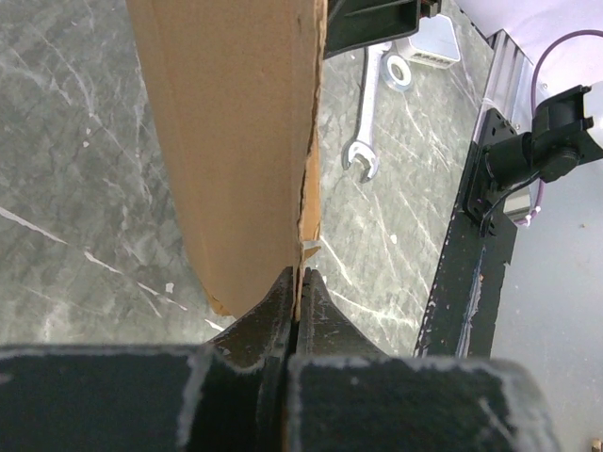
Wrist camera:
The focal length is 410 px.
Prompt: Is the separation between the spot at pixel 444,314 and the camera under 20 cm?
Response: No

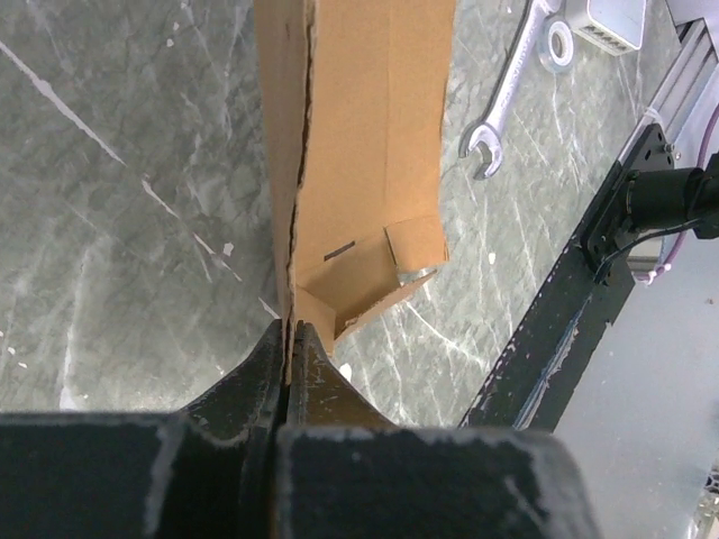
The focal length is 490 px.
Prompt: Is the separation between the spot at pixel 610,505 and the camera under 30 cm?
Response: No

